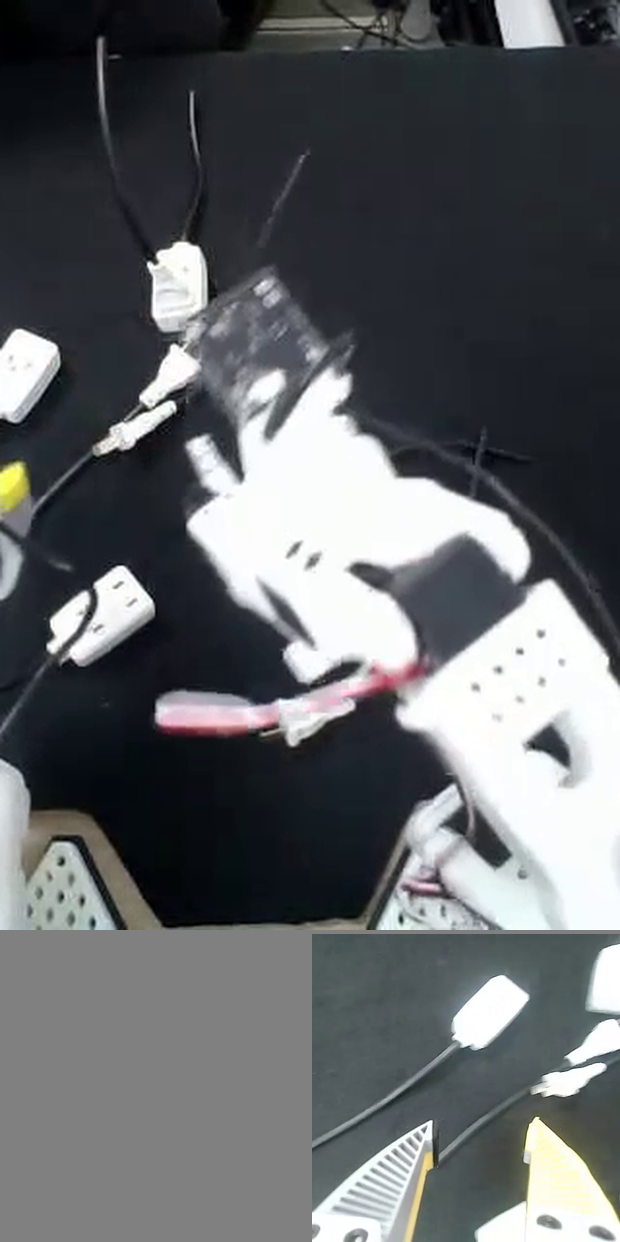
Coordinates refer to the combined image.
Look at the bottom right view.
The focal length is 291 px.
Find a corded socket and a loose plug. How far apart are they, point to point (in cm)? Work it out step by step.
Corded socket: at (490, 1011), depth ≈ 20.7 cm
Loose plug: at (602, 1040), depth ≈ 22.3 cm
Gap in the image plane ≈ 8.9 cm
Depth gap = 22.3 - 20.7 = 1.6 cm
Distance = √(gap in the image plane² + depth gap²) = √(8.9² + 1.6²) = 9.0 cm
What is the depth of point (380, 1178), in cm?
9.2
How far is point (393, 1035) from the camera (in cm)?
21.8
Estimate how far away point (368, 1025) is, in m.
0.218
